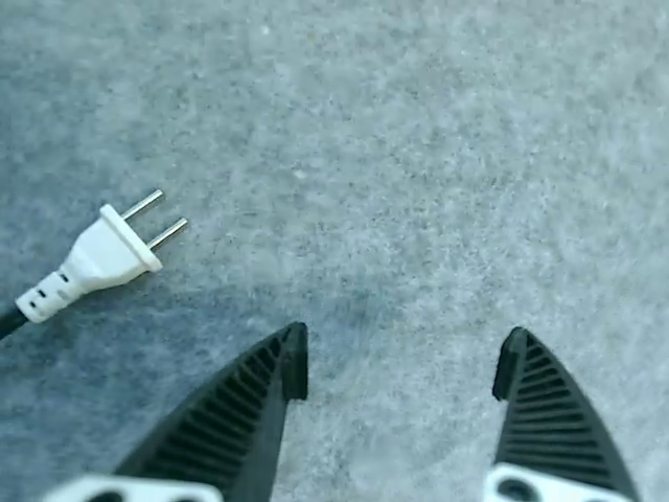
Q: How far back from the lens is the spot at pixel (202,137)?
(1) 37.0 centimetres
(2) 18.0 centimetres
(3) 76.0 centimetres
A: 2
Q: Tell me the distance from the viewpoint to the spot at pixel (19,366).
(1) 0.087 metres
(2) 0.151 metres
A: 2
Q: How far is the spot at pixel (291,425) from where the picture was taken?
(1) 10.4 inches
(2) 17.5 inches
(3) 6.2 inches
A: 3
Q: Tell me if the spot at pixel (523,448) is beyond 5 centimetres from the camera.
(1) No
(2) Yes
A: 2
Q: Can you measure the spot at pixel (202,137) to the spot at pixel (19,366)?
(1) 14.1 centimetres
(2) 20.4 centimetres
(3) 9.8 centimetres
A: 3
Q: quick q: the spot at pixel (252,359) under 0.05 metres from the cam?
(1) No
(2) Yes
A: 1
